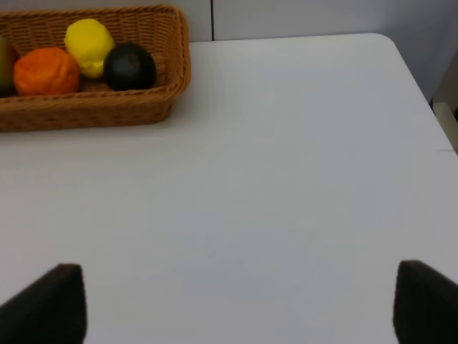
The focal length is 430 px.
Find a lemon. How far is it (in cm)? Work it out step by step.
Pixel: (89, 42)
Edge pixels: (76, 22), (102, 64)
Size in pixels = √((102 - 76)² + (64 - 22)²) = 49 px
True size ≈ 6.3 cm
Depth = focal length × true size / size in pixels = 430 × 6.3 / 49 = 55.3 cm
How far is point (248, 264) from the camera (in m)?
0.403
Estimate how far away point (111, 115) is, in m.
0.505
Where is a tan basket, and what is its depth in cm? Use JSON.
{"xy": [158, 28], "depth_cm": 60.1}
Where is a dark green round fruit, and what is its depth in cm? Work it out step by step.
Pixel: (129, 66)
Edge pixels: (104, 67), (155, 67)
Size in pixels = 155 - 104 = 51 px
True size ≈ 6.1 cm
Depth = focal length × true size / size in pixels = 430 × 6.1 / 51 = 51.4 cm
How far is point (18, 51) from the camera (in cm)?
58.9
